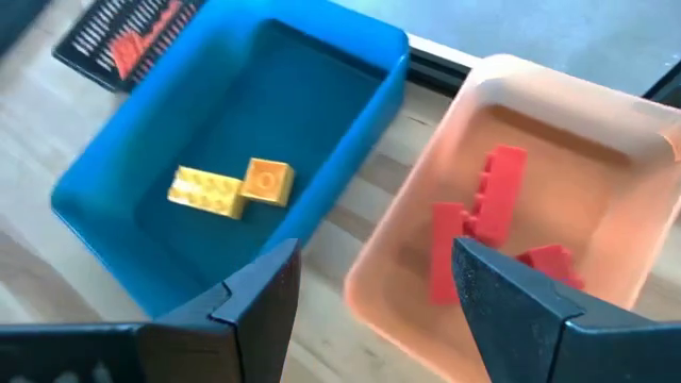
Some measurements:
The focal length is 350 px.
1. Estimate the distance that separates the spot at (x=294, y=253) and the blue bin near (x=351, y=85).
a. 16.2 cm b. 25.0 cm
b
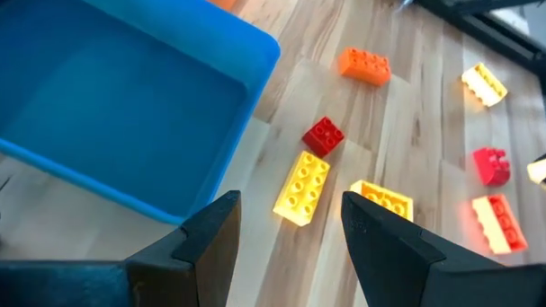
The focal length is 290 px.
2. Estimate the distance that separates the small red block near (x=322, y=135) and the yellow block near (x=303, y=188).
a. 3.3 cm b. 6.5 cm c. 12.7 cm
b
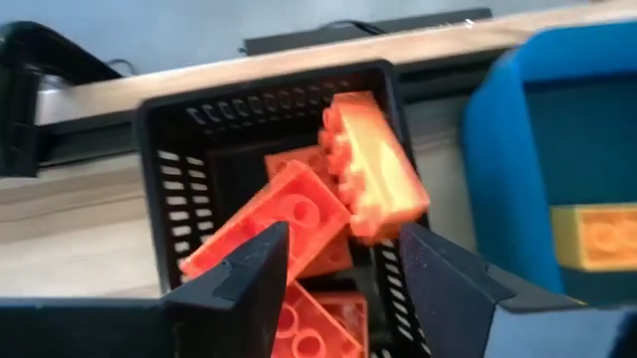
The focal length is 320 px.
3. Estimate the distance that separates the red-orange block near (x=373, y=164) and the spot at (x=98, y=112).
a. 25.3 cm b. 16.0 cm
b
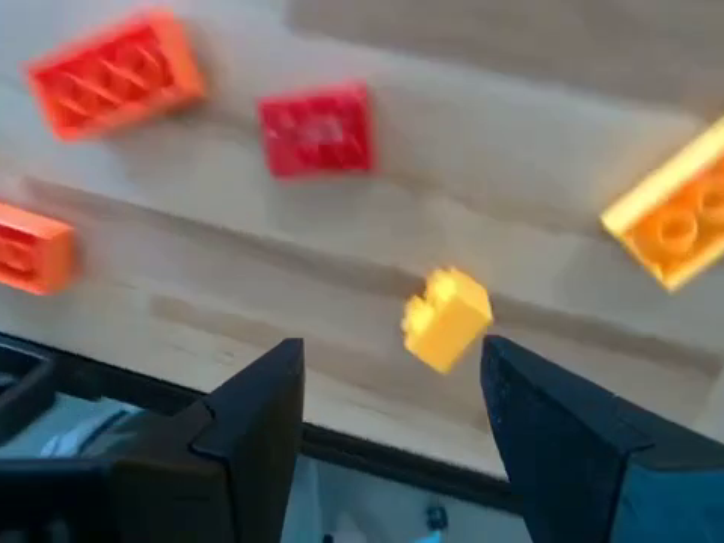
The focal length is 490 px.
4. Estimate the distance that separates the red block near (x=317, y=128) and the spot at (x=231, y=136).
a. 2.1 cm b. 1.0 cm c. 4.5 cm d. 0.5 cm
c
